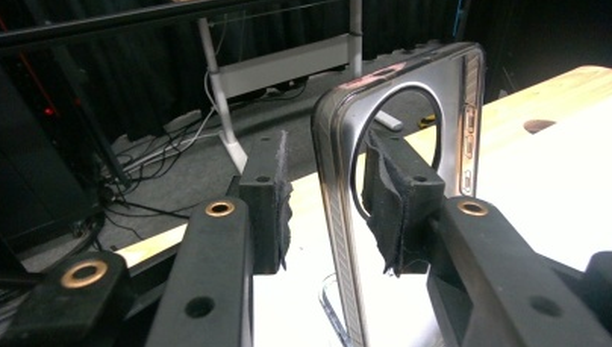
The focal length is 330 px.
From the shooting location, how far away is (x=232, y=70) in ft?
4.993

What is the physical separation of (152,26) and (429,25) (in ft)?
7.096

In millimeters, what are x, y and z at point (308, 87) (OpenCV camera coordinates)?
(15, -563, 2144)

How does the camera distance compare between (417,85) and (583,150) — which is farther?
(583,150)

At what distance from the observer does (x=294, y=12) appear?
6.004ft

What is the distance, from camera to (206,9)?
796 millimetres

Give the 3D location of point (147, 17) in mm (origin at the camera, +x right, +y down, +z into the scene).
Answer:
(-362, -357, 743)

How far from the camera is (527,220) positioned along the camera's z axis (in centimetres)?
26.7

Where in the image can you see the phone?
[408,134]

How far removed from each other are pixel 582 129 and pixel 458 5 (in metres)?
2.393

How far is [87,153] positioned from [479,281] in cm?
153.1

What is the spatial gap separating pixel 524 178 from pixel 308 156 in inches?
48.89

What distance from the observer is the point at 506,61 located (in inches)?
53.29

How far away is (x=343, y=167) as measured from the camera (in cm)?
9.7

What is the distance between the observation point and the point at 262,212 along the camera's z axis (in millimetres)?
84

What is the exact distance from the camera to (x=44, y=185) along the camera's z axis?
1.089m

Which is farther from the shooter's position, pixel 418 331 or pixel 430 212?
pixel 418 331

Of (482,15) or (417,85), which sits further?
(482,15)
